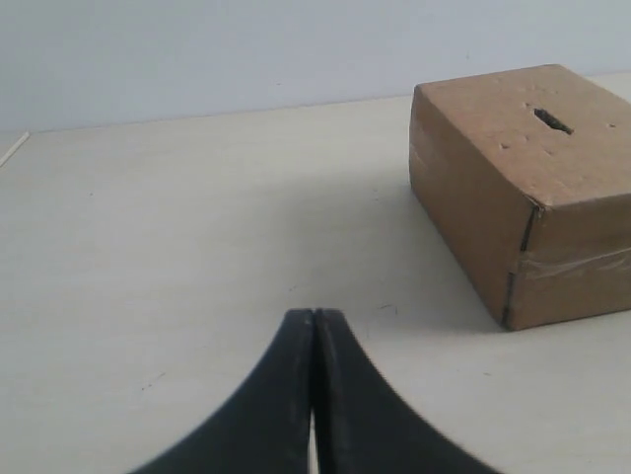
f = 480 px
How far is it from the point at (242, 136) over to the box at (472, 217)?
(a) 62.4 cm (b) 112.6 cm (c) 34.6 cm
(c)

How far away from the viewer does the point at (45, 225) sit?
(a) 75.9 cm (b) 30.1 cm (c) 47.8 cm (d) 120.4 cm
(c)

How far are the point at (58, 241) and the point at (210, 123) from each other?
(a) 14.3 cm (b) 26.0 cm
(b)

Calculate the distance from the point at (64, 255) to the point at (217, 197).
(a) 14.7 cm (b) 21.5 cm (c) 10.1 cm (d) 31.4 cm
(a)

How far does the point at (45, 225) sit from the point at (547, 250)?
(a) 27.4 cm (b) 17.0 cm (c) 44.2 cm
(c)

the box at (472, 217) further than 19 cm from cam
(a) No (b) Yes
(b)

